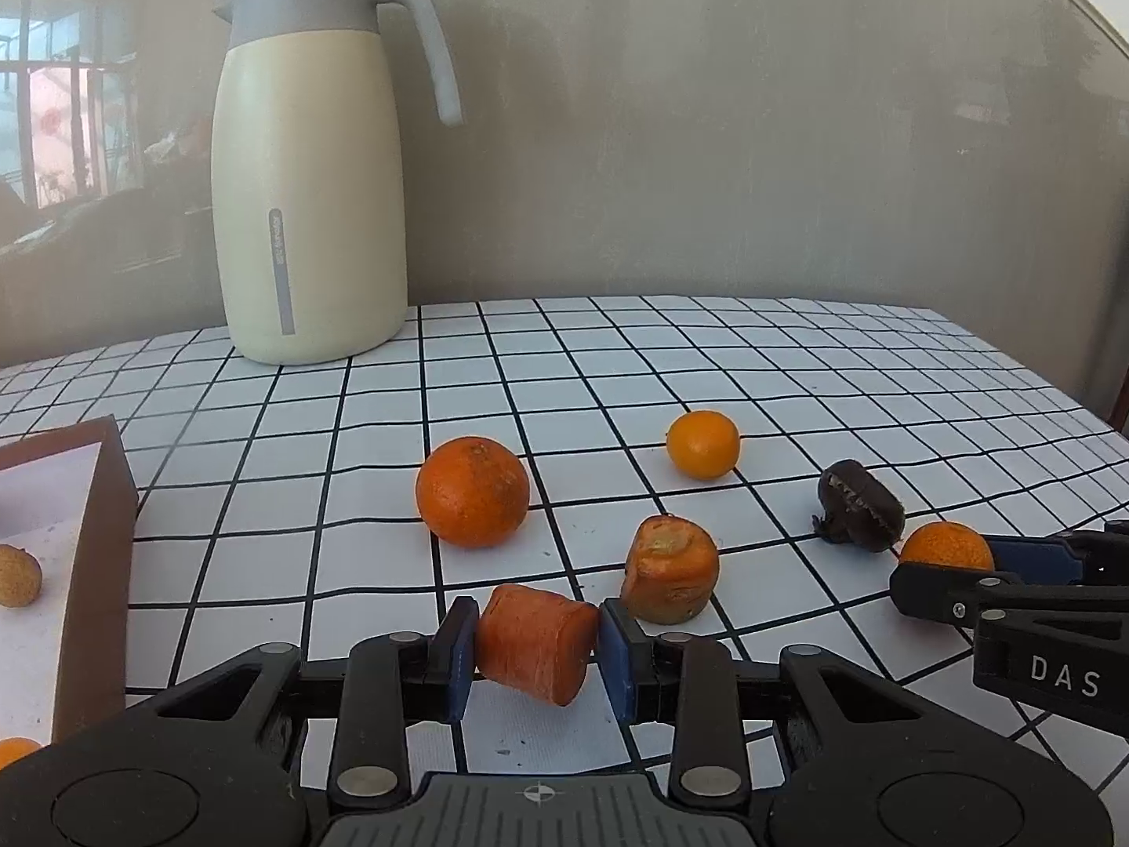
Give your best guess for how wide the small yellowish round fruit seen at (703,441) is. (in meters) around 0.032 m
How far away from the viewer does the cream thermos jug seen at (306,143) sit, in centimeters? around 27.9 cm
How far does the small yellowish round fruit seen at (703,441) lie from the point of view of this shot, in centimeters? around 24.5 cm
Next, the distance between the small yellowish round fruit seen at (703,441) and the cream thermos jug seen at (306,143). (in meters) around 0.270 m
